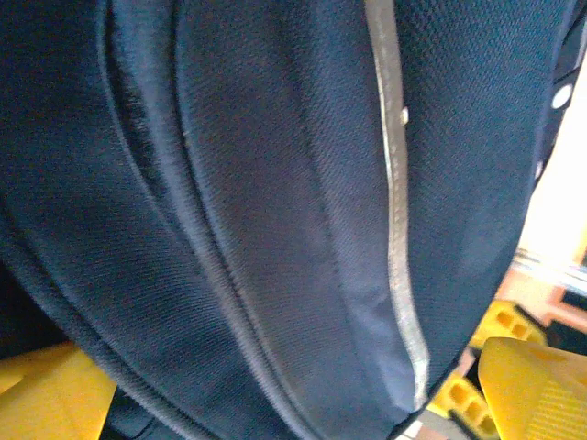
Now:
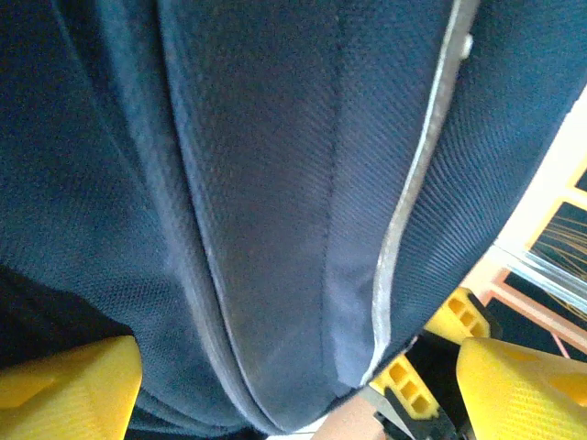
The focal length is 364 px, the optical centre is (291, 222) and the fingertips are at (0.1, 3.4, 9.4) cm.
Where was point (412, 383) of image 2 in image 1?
[475, 403]
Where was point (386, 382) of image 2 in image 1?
[448, 405]
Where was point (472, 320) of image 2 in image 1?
[525, 331]
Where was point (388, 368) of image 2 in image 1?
[446, 390]
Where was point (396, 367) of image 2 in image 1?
[455, 388]
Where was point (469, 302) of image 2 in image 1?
[516, 314]
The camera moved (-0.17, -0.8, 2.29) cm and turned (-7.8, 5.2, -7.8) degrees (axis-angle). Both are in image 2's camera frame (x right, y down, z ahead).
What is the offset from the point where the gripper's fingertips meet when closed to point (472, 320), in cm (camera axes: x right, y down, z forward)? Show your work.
Same point in image 1: (525, 331)
Lens distortion: small
Corrected for the turn = (525, 331) rotated by (7.8, -5.2, 7.8) degrees = (462, 301)
Disparity in y = 301 - 320 = -19 px
Pixels from centre = 301 - 222 = 79 px
Depth = (focal length * move down - pixels from centre * move ahead) / disparity = (364 * (-0.8) - 79 * 2.29) / (-19) = (-291.2 - 180.91) / (-19) = -472.11 / (-19) = 24.8 cm
Right of the camera ≈ 12.5 cm
Down from the camera ≈ 6.8 cm
Offset = (right, down, depth) - fingertips = (12.5, 6.8, 24.8) - (0.1, 3.4, 9.4) = (12.4, 3.4, 15.4) cm
Between the fingers? no
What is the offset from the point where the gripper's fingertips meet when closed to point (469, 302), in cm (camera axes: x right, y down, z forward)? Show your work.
Same point in image 1: (516, 314)
Lens distortion: too large to triangulate
Depth ≈ 24.4 cm
Right of the camera = (x - centre x) * depth / focal length = (469 - 291) * 24.4 / 364 = 11.9 cm
Down from the camera = (y - centre y) * depth / focal length = (302 - 222) * 24.4 / 364 = 5.4 cm
Offset = (right, down, depth) - fingertips = (11.9, 5.4, 24.4) - (0.1, 3.4, 9.4) = (11.8, 2.0, 15.0) cm
Between the fingers? no
